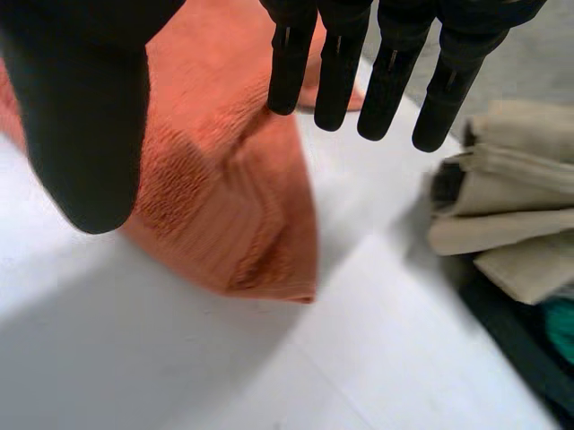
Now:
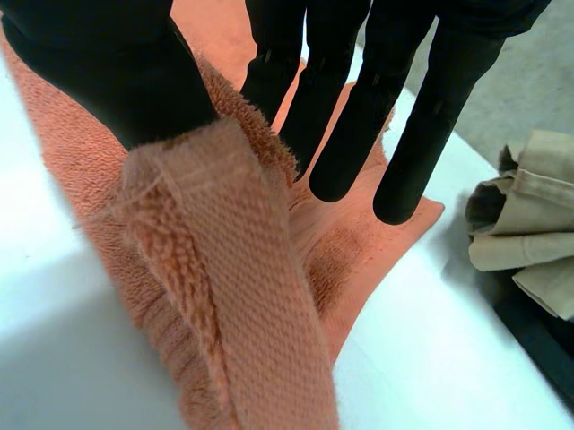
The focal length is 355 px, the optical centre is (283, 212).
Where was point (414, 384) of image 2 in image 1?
[369, 389]
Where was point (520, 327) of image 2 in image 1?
[484, 312]
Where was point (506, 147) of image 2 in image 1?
[467, 121]
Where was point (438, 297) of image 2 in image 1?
[398, 286]
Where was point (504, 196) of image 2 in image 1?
[464, 174]
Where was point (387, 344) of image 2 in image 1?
[339, 345]
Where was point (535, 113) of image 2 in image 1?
[500, 87]
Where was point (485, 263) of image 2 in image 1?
[446, 247]
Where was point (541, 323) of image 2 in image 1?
[505, 307]
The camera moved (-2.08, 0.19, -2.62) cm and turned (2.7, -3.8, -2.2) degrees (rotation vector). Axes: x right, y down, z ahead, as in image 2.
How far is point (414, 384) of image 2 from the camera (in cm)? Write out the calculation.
In image 1: (369, 389)
Lens distortion: small
Without the rotation = (369, 389) rotated by (-2.7, 3.8, 2.2) degrees = (389, 418)
Shift in y = 418 - 384 = 34 px
Pixels from centre = 418 - 212 = 206 px
Depth = (focal length · move down - pixels from centre · move ahead) / shift = (355 · 0.19 - 206 · (-2.62)) / 34 = (67.45 - (-539.72)) / 34 = 607.17 / 34 = 17.9 cm
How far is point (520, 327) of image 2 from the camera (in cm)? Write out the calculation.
In image 1: (484, 312)
Lens distortion: small
Without the rotation = (484, 312) rotated by (-2.7, 3.8, 2.2) degrees = (515, 343)
Shift in y = 343 - 327 = 16 px
Pixels from centre = 343 - 212 = 131 px
Depth = (focal length · move down - pixels from centre · move ahead) / shift = (355 · 0.19 - 131 · (-2.62)) / 16 = (67.45 - (-343.22)) / 16 = 410.67 / 16 = 25.7 cm
